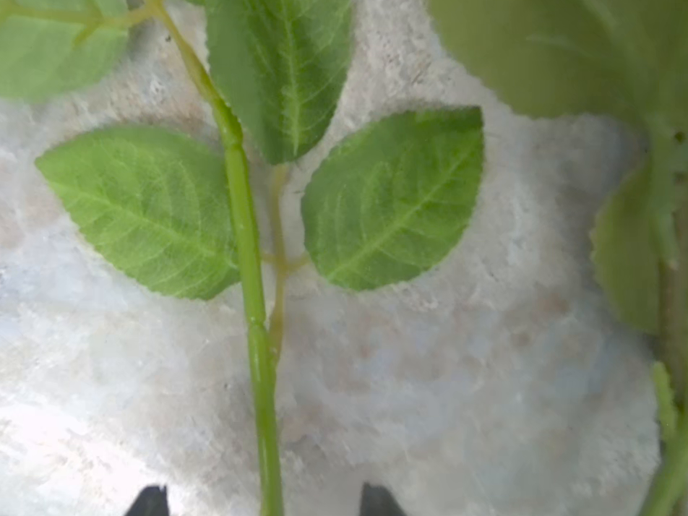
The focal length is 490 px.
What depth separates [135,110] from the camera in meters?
0.109

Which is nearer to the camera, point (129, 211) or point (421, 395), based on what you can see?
point (129, 211)

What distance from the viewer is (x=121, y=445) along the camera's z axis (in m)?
0.115

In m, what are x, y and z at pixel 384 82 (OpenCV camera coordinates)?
(0.008, -0.039, 0.118)

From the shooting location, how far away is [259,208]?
0.379 ft

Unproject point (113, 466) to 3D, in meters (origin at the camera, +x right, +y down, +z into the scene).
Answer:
(-0.058, 0.049, 0.115)

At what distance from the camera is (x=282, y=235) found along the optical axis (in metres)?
0.117

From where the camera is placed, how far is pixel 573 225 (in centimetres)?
12.8

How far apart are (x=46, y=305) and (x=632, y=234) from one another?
0.135 m

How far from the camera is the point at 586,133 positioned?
12.7cm

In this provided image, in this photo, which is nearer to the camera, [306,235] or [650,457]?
[306,235]

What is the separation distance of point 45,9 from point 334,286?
0.283 ft

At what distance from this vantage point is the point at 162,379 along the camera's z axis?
0.115 m

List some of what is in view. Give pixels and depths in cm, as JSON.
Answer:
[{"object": "bare stem", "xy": [256, 329], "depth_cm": 11.6}]

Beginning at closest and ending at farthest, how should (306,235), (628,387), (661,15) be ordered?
(661,15)
(306,235)
(628,387)

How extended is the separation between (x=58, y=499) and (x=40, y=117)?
0.291 ft

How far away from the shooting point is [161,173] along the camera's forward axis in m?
0.106

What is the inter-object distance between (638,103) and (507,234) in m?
0.036
